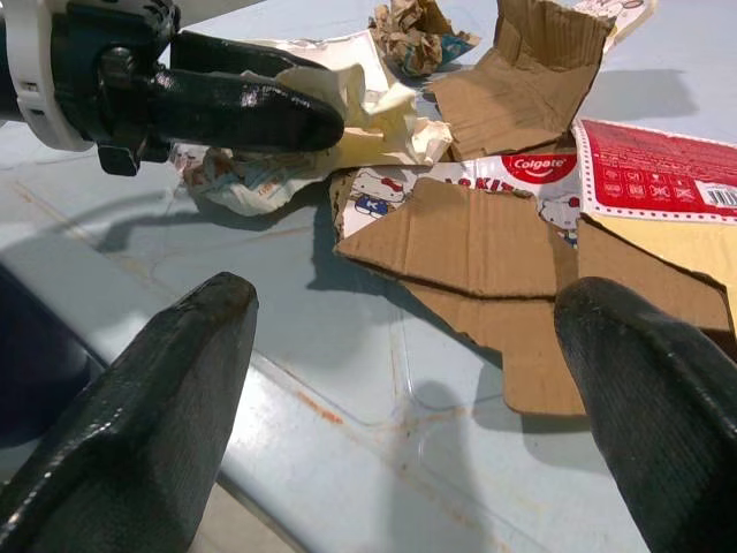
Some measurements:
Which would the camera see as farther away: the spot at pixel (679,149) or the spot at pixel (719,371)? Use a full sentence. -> Seen from the camera, of the spot at pixel (679,149) and the spot at pixel (719,371) the further one is the spot at pixel (679,149).
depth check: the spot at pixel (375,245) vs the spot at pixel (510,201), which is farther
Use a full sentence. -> Of the spot at pixel (375,245) and the spot at pixel (510,201), the one with the larger depth is the spot at pixel (510,201).
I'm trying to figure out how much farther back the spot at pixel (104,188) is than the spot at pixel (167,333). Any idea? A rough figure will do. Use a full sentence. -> The distance from the camera to the spot at pixel (104,188) exceeds that to the spot at pixel (167,333) by 20cm.
